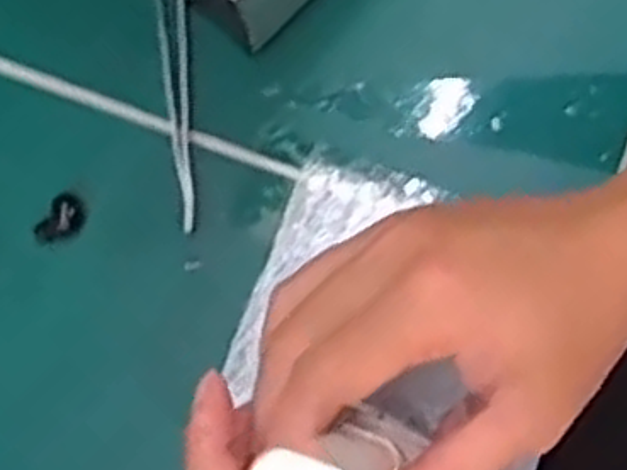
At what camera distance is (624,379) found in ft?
2.197

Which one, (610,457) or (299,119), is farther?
(610,457)

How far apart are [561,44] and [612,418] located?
298 mm

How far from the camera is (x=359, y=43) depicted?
456 mm

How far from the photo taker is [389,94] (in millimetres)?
453

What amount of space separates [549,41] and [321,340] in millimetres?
179

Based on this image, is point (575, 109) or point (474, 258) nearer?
point (474, 258)

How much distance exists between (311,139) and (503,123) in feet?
0.253

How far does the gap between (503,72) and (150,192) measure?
149 mm

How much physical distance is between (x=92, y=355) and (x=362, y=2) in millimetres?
178

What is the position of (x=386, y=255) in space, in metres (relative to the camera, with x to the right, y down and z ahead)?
(0.023, 0.006, 0.349)

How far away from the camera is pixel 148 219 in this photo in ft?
1.497

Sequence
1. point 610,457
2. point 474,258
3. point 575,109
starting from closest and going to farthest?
point 474,258, point 575,109, point 610,457

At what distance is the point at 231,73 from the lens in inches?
18.01

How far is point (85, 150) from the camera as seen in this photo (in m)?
0.464

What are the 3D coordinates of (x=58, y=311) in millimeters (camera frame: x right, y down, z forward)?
(-100, 30, 464)

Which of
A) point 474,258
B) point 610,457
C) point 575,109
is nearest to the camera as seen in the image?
point 474,258

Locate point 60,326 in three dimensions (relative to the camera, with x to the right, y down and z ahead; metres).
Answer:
(-0.099, 0.036, 0.464)

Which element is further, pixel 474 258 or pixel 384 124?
pixel 384 124

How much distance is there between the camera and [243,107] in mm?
457

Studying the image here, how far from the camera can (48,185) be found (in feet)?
1.522

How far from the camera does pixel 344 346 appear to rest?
33.7 centimetres
